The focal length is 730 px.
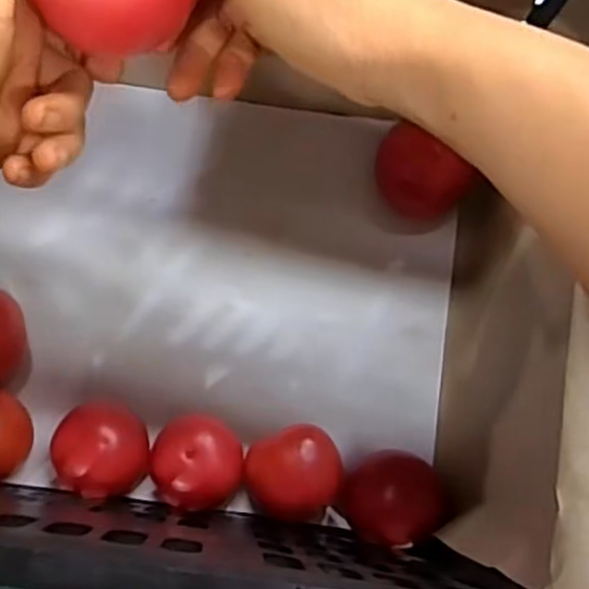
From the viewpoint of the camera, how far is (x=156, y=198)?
544mm

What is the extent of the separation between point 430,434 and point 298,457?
10.3 cm

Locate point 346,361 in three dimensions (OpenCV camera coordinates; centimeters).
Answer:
(3.7, 4.9, 53.4)

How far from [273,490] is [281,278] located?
162mm

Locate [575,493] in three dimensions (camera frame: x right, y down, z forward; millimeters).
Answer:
(98, 71, 261)

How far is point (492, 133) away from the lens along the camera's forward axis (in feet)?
0.854

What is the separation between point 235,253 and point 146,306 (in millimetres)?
76

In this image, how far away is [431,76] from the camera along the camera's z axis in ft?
0.860

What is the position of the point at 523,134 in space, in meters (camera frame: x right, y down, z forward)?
(0.074, -0.051, 0.255)

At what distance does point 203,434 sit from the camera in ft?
1.536

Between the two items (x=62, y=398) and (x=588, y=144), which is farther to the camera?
(x=62, y=398)

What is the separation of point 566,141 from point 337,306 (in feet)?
1.003

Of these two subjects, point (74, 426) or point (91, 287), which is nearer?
point (74, 426)

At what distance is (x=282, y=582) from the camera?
0.787ft

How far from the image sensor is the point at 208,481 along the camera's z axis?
0.457m

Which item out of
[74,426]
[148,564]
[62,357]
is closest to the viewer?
[148,564]

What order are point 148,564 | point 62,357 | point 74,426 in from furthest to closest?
point 62,357 → point 74,426 → point 148,564

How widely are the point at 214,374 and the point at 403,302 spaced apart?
147 mm

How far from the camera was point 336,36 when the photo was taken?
0.861ft

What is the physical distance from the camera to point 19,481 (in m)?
0.475

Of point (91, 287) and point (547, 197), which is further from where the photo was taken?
point (91, 287)

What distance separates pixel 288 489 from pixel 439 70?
0.284 m

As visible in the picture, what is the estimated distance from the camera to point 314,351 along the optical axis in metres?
0.535
